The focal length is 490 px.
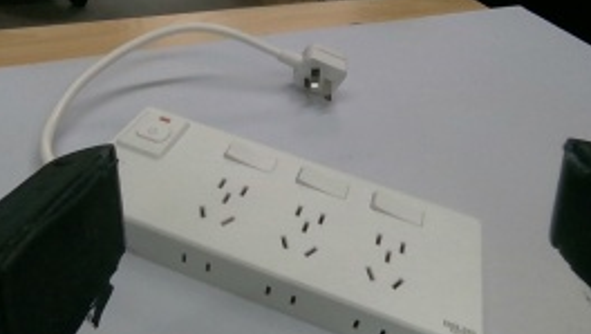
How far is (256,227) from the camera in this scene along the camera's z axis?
245mm

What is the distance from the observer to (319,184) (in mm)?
276

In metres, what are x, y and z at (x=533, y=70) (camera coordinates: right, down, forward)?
(0.246, -0.100, 0.500)

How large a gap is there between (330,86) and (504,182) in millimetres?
146

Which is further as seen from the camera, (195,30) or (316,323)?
(195,30)

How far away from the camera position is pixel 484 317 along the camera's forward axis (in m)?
0.262

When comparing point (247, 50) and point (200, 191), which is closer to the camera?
point (200, 191)

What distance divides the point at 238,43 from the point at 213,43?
23 mm

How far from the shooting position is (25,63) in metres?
0.385

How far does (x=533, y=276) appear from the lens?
11.42 inches

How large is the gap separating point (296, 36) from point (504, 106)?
0.200 meters

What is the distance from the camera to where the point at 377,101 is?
1.315 ft

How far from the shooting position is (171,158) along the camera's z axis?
0.887 ft

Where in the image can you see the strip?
(305,236)

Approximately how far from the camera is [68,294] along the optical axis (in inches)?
2.92

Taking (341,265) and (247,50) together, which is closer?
(341,265)

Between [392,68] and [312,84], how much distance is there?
0.378 ft

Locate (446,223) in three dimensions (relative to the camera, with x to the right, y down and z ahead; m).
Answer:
(0.084, 0.031, 0.275)
